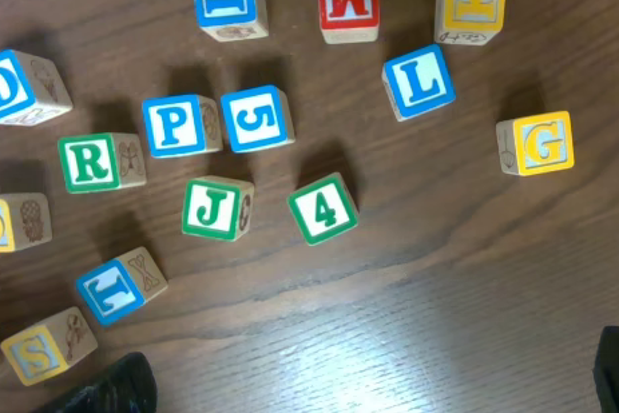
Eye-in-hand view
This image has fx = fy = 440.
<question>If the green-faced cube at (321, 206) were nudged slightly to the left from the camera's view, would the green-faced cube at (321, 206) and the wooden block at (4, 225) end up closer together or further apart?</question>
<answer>Closer together.</answer>
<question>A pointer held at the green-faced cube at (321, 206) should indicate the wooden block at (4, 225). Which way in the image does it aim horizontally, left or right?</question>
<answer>Left.</answer>
